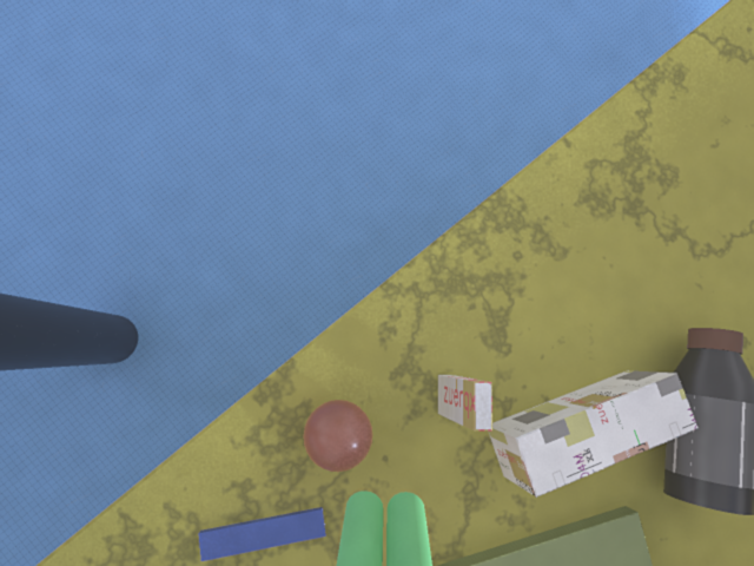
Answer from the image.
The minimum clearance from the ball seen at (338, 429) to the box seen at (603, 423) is 76 millimeters.
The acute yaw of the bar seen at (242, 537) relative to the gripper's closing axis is 9 degrees.
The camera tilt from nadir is 11 degrees.
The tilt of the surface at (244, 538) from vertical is 90 degrees.
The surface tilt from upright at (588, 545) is 90 degrees.
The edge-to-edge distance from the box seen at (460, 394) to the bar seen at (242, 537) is 90 millimeters.
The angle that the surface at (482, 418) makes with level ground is 0 degrees.
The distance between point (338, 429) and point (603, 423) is 150 millimeters.
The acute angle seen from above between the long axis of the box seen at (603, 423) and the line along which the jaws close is 20 degrees.
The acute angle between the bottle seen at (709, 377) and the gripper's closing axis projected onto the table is 82 degrees.
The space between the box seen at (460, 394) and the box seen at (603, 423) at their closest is 23 millimeters.
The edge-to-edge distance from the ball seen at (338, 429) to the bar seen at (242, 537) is 28 millimeters.
